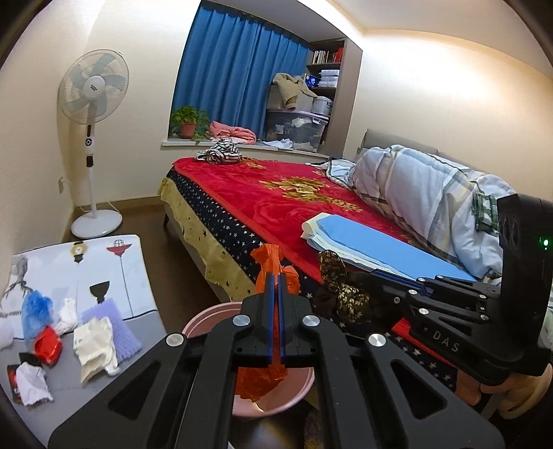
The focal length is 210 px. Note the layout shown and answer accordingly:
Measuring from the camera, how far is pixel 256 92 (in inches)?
85.48

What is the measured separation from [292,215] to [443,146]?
2.144m

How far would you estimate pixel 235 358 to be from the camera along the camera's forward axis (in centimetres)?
6.4

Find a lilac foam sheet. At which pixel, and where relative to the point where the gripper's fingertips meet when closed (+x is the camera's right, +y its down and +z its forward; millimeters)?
(114, 325), offset (-300, 149, 143)

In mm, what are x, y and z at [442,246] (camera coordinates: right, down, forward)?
(447, 56, 448)

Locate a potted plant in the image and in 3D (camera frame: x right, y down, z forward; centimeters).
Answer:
(188, 124), at (-75.7, -86.2, 154.7)

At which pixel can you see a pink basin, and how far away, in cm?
(277,402), 27.1 cm

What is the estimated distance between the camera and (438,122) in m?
1.581

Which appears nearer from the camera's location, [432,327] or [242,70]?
[432,327]

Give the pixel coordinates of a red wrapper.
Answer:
(48, 345)

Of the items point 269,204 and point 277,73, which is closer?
point 269,204

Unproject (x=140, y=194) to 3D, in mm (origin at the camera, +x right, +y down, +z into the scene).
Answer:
(-1040, -236, 1365)

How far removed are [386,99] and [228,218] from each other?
256.9cm

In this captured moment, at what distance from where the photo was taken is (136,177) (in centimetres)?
128.5

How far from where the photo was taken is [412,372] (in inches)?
1.81

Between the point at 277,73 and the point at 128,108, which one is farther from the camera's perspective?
the point at 277,73

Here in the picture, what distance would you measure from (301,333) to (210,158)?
1004 millimetres

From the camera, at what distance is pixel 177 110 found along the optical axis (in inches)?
57.55

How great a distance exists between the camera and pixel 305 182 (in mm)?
987

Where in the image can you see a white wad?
(31, 382)

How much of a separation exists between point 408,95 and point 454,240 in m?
2.313

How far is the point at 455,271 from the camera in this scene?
1.221 ft

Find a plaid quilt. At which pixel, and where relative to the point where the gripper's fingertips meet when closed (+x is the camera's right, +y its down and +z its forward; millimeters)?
[424,193], offset (437, -129, 385)
